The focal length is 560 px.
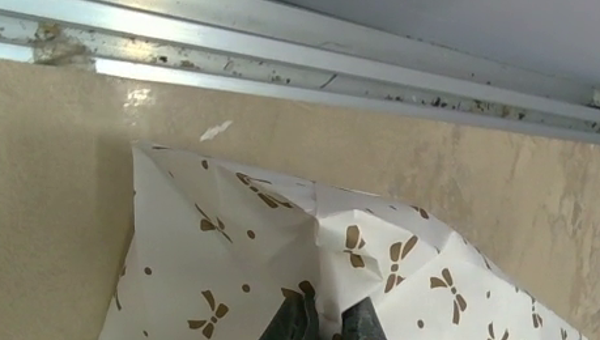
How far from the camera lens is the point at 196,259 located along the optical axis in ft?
0.592

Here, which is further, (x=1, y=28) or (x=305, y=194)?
(x=1, y=28)

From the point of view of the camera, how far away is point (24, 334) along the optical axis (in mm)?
201

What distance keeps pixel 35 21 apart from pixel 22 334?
0.109m

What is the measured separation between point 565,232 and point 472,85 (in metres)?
0.145

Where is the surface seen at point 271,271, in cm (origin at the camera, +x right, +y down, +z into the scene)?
(-0.8, 2.9, 15.8)

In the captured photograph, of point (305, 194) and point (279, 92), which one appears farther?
point (279, 92)

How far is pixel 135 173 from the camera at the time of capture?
0.199 meters

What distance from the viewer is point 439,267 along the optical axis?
0.176 meters

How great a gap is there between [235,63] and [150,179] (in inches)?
3.31

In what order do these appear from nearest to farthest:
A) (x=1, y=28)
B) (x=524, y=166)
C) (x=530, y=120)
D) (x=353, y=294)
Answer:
(x=353, y=294) → (x=1, y=28) → (x=524, y=166) → (x=530, y=120)

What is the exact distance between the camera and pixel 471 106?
35.2cm

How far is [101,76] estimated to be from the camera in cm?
20.3

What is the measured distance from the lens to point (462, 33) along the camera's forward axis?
30.3 centimetres

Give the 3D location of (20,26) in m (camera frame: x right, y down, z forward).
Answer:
(-0.097, -0.049, 0.211)

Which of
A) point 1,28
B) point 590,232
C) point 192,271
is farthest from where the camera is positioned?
point 590,232

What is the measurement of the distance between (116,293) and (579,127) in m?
0.368

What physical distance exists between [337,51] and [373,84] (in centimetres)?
2.9

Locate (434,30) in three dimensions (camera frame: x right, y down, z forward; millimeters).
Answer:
(72, -74, 300)

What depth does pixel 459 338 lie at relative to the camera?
18.6cm

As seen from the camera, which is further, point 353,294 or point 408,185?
point 408,185

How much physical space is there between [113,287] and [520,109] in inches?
11.41

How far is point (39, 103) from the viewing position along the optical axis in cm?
19.3
